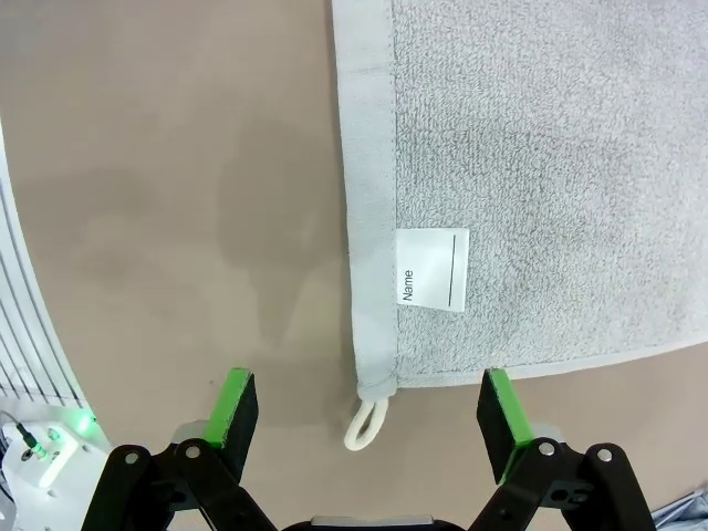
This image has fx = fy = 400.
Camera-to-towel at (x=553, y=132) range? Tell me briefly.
12.8 centimeters, roughly.
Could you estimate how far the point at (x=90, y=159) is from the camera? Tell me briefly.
About 12.7 centimeters.
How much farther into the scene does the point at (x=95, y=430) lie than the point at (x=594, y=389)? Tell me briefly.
Approximately 17.8 centimeters.
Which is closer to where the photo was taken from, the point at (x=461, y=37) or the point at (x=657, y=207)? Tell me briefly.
Should be the point at (x=461, y=37).
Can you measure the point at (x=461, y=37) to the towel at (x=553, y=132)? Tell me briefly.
My estimate is 4.8 centimeters.
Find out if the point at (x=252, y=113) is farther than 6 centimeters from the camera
yes
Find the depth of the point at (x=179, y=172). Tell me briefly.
The depth is 13.1 centimeters.
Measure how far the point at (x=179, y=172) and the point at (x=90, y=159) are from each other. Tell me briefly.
Estimated: 4.1 centimeters.
